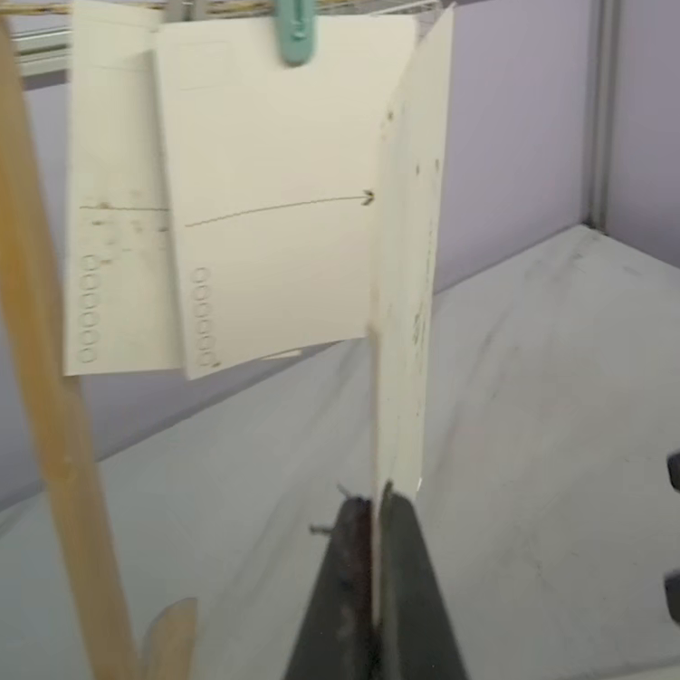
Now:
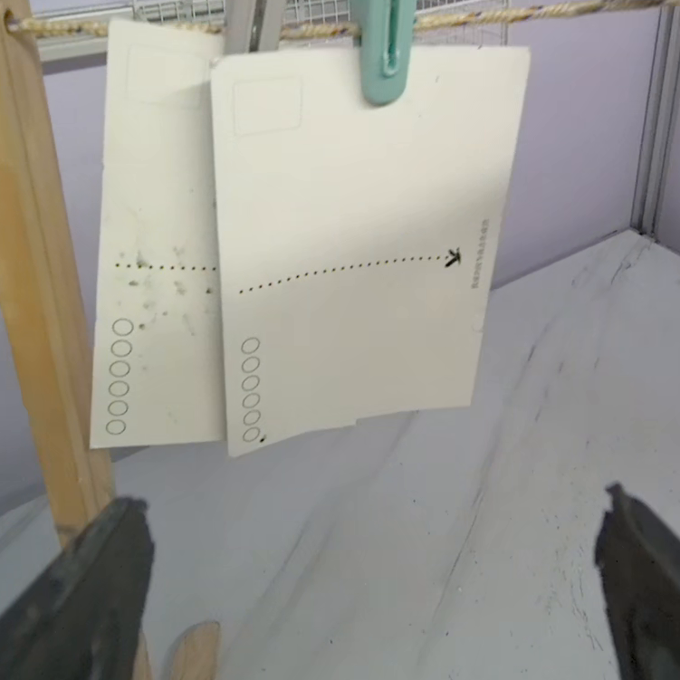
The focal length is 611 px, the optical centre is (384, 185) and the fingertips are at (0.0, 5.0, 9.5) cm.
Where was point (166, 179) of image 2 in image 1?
[122, 132]
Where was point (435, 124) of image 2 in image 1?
[343, 82]
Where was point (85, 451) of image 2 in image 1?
[60, 379]
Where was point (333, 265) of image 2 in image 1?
[267, 204]
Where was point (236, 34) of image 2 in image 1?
[173, 8]
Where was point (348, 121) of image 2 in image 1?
[270, 79]
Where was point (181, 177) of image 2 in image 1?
[134, 129]
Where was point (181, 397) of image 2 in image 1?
[143, 326]
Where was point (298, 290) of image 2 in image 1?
[238, 225]
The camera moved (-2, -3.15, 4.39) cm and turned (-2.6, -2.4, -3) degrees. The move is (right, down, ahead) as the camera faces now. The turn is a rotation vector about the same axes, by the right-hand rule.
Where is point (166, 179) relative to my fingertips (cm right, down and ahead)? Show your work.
Match in image 1: (122, 132)
Lens distortion: small
Corrected for the turn = (122, 132) rotated by (2.6, 2.4, 3) degrees = (154, 92)
Parallax in y = 92 − 179 = -87 px
Pixels from centre = 92 − 185 = -93 px
Depth = (focal length × move down − pixels from centre × move ahead) / parallax = (611 × (-3.15) − (-93) × 4.39) / (-87) = (-1924.65 − (-408.27)) / (-87) = -1516.38 / (-87) = 17.4 cm
Right of the camera = (x − centre x) × depth / focal length = (166 − 384) × 17.4 / 611 = -6.2 cm
Down from the camera = (y − centre y) × depth / focal length = (179 − 185) × 17.4 / 611 = -0.2 cm
From the fingertips = (right, down, depth) − fingertips = (-6.2, -0.2, 17.4) − (0.0, 5.0, 9.5) = (-6.2, -5.2, 7.9) cm
If I closed now, would that point be between the fingertips? no
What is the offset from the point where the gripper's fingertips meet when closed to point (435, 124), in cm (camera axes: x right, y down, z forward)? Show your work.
Match in image 1: (343, 82)
Lens distortion: small
Corrected for the turn = (343, 82) rotated by (2.6, 2.4, 3) degrees = (375, 52)
Parallax in y = 52 − 124 = -72 px
Pixels from centre = 52 − 185 = -133 px
Depth = (focal length × move down − pixels from centre × move ahead) / parallax = (611 × (-3.15) − (-133) × 4.39) / (-72) = (-1924.65 − (-583.87)) / (-72) = -1340.78 / (-72) = 18.6 cm
Right of the camera = (x − centre x) × depth / focal length = (435 − 384) × 18.6 / 611 = 1.6 cm
Down from the camera = (y − centre y) × depth / focal length = (124 − 185) × 18.6 / 611 = -1.9 cm
From the fingertips = (right, down, depth) − fingertips = (1.6, -1.9, 18.6) − (0.0, 5.0, 9.5) = (1.6, -6.9, 9.1) cm
If I closed now, would that point be between the fingertips? no
